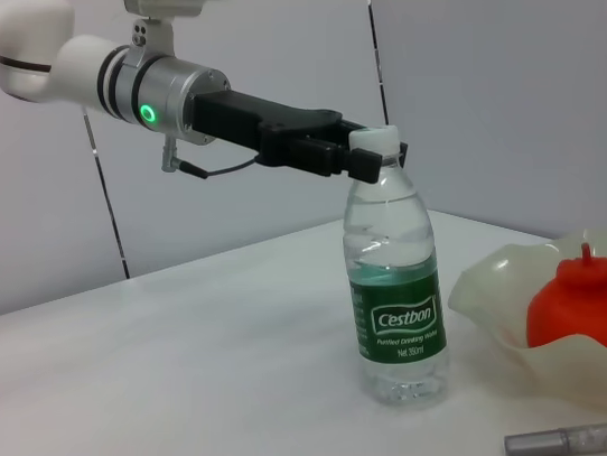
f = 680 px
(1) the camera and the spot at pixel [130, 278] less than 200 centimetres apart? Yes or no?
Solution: Yes
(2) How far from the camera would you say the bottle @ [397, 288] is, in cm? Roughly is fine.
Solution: Roughly 43 centimetres
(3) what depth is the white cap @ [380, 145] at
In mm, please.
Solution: Roughly 413 millimetres
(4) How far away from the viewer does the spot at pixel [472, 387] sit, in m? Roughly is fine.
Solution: Roughly 0.47 metres
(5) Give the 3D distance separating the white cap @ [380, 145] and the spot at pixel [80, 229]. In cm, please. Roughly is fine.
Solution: Roughly 56 centimetres
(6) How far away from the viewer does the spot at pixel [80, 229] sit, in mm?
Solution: Roughly 860 millimetres
